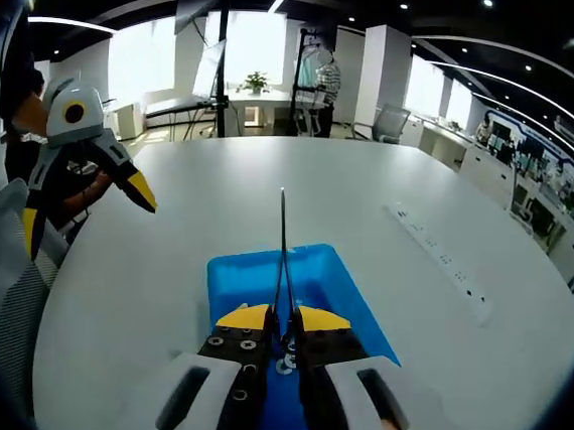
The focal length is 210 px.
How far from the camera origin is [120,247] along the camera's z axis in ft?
0.767

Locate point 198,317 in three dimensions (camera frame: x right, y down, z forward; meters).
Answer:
(-0.087, 0.102, 0.181)

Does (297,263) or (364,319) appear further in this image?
(297,263)

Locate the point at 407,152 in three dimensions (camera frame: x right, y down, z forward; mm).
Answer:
(513, -264, 776)

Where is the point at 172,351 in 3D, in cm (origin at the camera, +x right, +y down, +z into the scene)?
(-10.4, 12.6, 14.5)

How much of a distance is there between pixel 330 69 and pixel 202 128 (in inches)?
105.93

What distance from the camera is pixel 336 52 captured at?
3294mm

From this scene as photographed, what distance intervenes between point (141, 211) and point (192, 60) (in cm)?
432.8

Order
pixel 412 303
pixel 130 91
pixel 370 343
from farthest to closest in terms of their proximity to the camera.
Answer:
pixel 130 91, pixel 412 303, pixel 370 343

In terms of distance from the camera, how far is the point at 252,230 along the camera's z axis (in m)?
0.298

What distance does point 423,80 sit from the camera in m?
3.376

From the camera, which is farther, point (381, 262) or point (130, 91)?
point (130, 91)

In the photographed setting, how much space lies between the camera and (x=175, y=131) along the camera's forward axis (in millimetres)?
3384

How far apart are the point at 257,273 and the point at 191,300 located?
3.09 inches

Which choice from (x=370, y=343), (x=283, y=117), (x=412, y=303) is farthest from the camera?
(x=283, y=117)

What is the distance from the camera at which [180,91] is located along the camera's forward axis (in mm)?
3312

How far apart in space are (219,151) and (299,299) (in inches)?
18.51

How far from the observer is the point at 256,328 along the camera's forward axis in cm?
8.0

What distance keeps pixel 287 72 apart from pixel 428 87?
3.315 m

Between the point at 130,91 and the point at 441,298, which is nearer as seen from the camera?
the point at 441,298

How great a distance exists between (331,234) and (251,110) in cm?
370.5

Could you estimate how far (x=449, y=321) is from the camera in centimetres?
18.1

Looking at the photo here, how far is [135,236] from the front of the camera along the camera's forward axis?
25.7 cm
